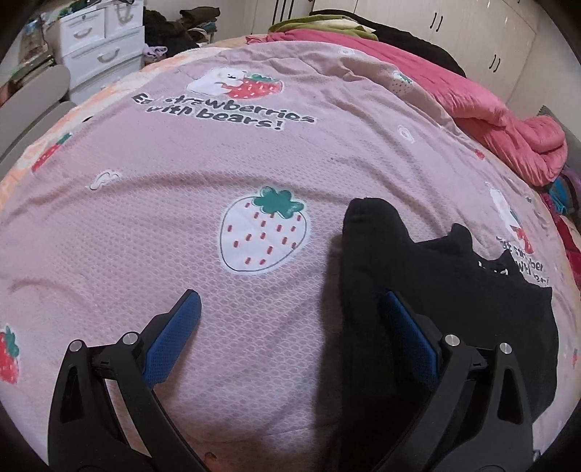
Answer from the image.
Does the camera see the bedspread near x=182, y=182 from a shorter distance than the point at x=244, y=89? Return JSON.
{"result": true}
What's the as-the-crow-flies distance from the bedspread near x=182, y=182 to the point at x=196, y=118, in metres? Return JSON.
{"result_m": 0.109}
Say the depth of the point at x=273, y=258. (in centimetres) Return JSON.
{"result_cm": 14.2}
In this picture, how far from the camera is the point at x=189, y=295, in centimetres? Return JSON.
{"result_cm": 10.5}
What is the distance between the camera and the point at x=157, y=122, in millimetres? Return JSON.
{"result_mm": 201}
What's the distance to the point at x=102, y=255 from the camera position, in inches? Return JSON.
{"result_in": 4.5}
